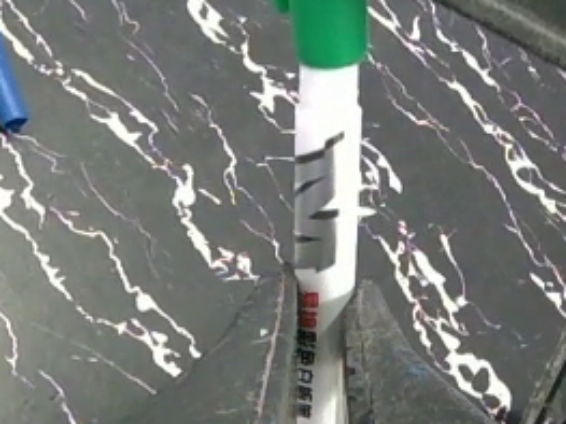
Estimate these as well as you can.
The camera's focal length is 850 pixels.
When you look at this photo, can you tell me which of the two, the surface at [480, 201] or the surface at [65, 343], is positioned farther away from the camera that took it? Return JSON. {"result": "surface at [480, 201]"}
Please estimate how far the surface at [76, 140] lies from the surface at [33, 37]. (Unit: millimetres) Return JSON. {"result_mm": 51}
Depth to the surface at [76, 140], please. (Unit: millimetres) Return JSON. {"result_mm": 358}
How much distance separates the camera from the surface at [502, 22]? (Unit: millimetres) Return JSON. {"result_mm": 111}
